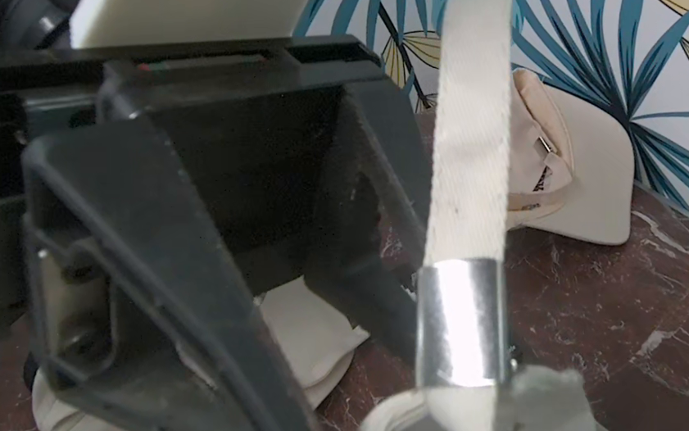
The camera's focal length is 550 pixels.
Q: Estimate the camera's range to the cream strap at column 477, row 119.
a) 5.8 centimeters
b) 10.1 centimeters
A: b)
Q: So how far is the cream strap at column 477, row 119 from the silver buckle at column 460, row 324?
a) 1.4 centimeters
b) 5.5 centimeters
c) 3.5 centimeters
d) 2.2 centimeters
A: c)
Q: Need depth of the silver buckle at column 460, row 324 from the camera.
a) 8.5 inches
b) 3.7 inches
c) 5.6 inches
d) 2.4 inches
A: b)
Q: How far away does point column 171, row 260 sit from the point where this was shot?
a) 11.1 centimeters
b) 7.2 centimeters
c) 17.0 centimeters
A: a)
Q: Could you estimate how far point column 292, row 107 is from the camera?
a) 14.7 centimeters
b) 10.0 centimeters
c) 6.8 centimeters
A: a)
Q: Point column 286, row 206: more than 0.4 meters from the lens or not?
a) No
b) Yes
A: a)
